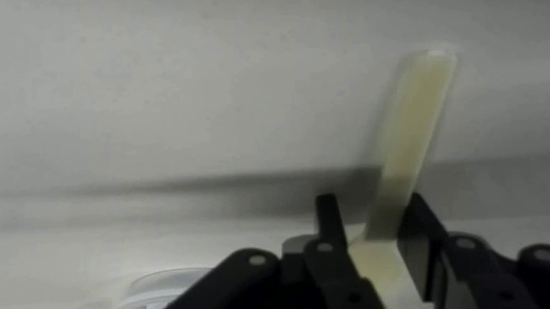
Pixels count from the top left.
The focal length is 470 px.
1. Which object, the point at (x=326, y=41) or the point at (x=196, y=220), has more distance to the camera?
the point at (x=196, y=220)
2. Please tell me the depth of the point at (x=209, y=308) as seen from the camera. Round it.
10 centimetres
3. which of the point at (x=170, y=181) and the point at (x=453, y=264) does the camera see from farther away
the point at (x=170, y=181)
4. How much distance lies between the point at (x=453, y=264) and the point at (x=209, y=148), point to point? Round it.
8 centimetres
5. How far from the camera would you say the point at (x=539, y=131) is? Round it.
14 centimetres
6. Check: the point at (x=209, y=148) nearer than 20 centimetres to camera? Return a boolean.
true
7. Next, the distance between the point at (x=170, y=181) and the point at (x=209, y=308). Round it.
7 centimetres
